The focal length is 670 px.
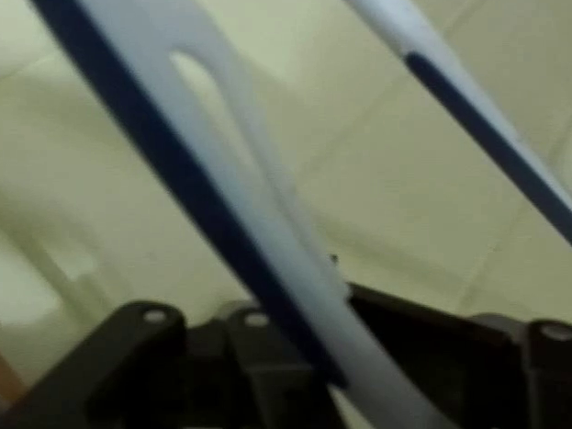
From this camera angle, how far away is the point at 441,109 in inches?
13.43

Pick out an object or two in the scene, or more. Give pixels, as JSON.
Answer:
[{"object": "white plastic clothes hanger", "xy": [141, 59]}]

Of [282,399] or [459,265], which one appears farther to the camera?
[459,265]

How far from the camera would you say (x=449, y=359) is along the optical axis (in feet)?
0.444

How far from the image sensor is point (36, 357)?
0.154 meters

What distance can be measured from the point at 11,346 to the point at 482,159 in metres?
0.257

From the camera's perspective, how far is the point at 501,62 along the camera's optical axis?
392mm

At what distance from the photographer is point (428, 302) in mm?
284

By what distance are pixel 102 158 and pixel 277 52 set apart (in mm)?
105

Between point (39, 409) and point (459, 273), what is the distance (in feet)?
0.765

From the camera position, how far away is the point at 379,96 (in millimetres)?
317

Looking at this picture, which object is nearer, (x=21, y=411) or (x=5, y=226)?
(x=21, y=411)

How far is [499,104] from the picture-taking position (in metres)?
0.374

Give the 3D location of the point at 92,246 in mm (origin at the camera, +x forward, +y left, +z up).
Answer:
(201, 59, -10)

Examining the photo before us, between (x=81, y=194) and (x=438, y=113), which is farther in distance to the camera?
(x=438, y=113)

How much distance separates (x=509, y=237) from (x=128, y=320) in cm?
24.7

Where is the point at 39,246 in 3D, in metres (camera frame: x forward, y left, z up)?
(0.190, 0.072, -0.009)

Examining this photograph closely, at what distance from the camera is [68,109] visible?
0.214m
